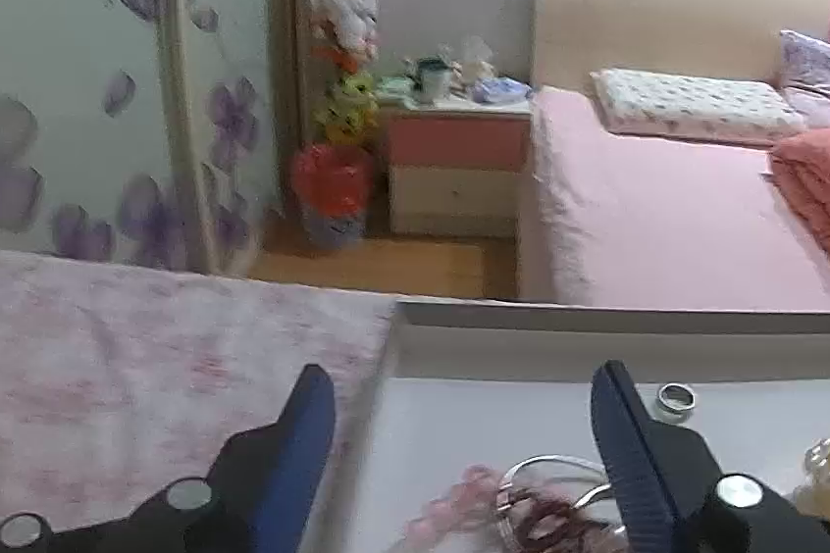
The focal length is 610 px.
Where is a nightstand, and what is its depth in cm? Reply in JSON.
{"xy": [458, 155], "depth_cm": 193.6}
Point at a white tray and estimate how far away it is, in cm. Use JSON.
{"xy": [492, 385], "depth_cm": 31.8}
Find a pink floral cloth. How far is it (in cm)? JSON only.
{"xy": [61, 389], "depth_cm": 28.5}
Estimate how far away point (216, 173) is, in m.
1.603
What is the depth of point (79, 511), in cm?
21.5
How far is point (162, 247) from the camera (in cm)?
137.1
